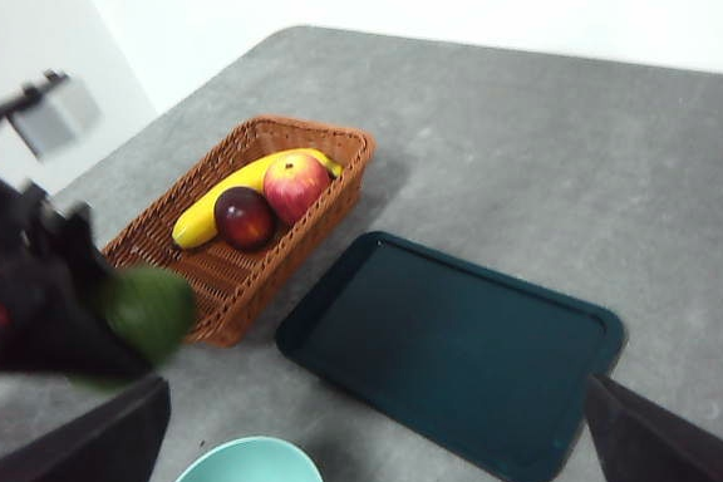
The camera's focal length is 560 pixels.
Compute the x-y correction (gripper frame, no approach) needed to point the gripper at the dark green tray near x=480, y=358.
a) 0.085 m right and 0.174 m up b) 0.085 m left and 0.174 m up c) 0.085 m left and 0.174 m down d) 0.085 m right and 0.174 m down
d)

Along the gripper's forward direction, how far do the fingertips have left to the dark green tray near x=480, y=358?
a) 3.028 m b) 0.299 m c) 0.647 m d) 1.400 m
b)

